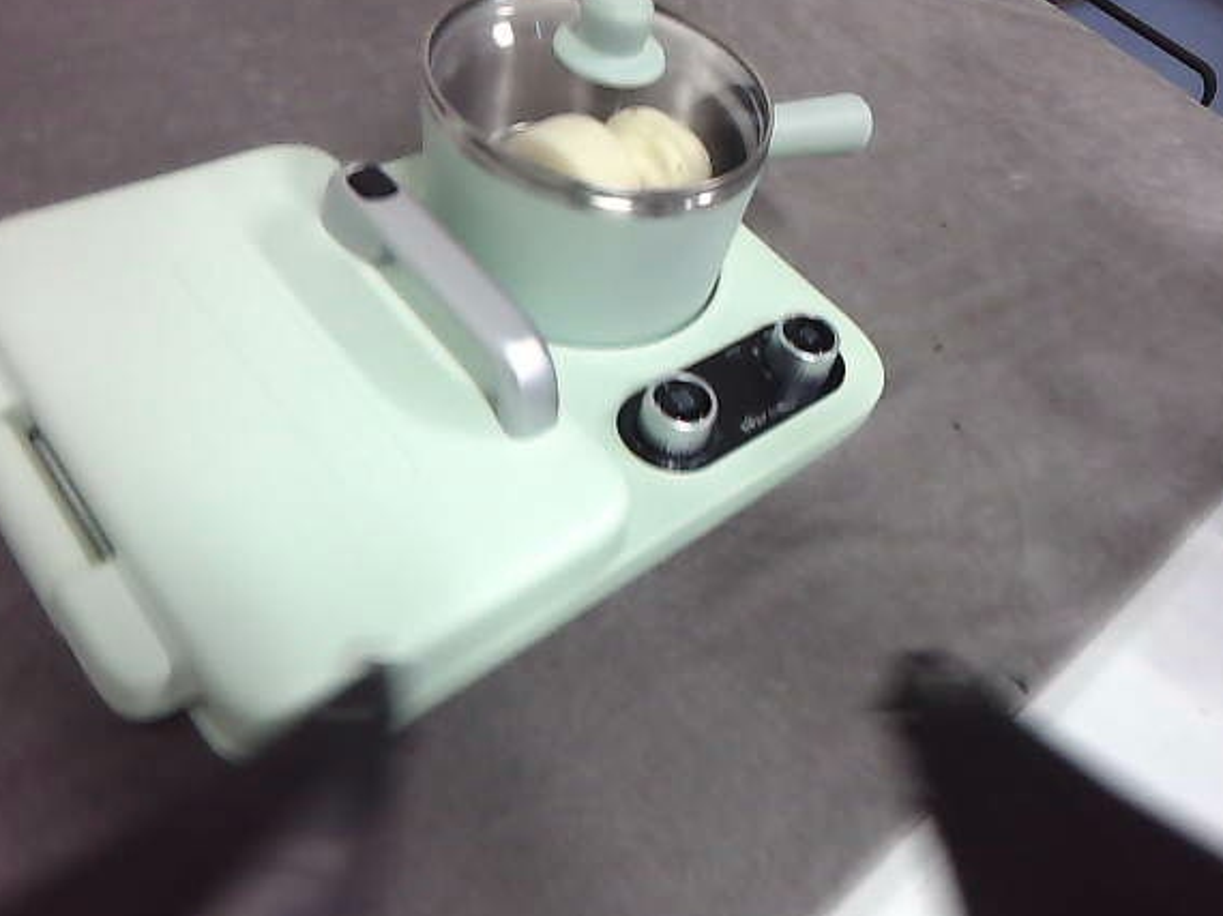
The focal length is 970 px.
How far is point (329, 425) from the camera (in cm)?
36.2
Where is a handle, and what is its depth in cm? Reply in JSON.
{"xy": [816, 127], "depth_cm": 50.6}
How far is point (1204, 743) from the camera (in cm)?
46.2
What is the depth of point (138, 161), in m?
0.543
